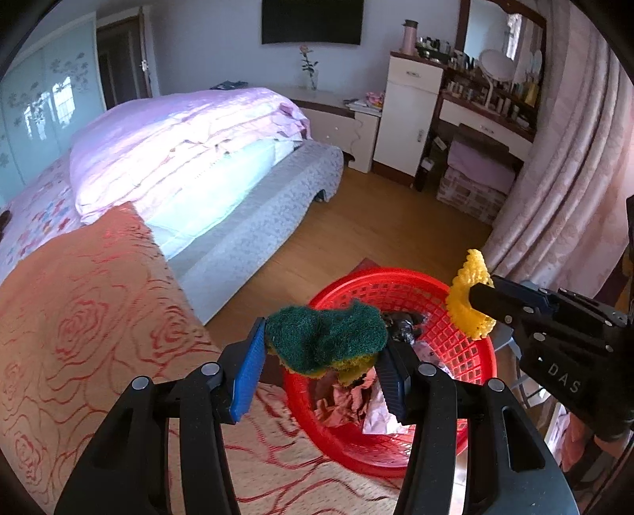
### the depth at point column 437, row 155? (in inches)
49.1 inches

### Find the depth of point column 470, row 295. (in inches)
5.4 inches

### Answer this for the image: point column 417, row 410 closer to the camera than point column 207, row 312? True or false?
true

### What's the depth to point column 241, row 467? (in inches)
3.8 inches

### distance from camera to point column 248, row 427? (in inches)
4.4 inches

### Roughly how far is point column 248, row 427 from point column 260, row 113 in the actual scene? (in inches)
33.5 inches

